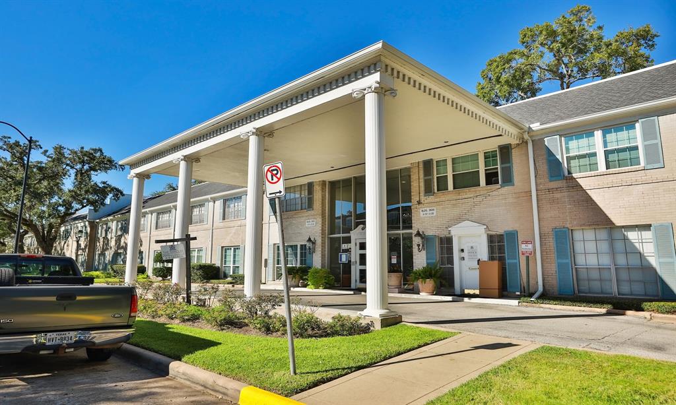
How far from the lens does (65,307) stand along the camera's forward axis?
5.26m

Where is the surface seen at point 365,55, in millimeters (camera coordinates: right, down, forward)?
(601, -3221, 8602)

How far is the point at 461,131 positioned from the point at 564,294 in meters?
5.91

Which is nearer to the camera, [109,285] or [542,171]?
[109,285]

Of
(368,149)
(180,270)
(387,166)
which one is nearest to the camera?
(368,149)

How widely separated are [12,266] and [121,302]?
2701 millimetres

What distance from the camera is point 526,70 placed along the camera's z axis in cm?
3053

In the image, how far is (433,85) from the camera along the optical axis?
31.8 feet

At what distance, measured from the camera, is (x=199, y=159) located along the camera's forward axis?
52.4ft

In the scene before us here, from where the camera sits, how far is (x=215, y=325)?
8375mm

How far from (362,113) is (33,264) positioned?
8229 mm

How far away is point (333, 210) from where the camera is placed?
19.9m

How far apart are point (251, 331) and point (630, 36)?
31.8 meters

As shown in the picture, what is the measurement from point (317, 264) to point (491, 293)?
9.16 m

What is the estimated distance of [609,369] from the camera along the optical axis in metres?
4.88

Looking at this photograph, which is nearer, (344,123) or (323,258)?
(344,123)

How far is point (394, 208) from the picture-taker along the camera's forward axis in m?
17.2

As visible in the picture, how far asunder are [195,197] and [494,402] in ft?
86.3

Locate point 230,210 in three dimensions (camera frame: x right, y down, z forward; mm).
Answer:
(-6654, 471, 24328)

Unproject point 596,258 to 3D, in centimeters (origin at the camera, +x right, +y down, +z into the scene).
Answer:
(769, 168, 1166)

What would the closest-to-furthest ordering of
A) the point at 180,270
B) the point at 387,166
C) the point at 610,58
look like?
1. the point at 180,270
2. the point at 387,166
3. the point at 610,58

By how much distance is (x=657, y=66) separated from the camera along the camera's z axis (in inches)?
531

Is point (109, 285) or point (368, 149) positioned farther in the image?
point (368, 149)
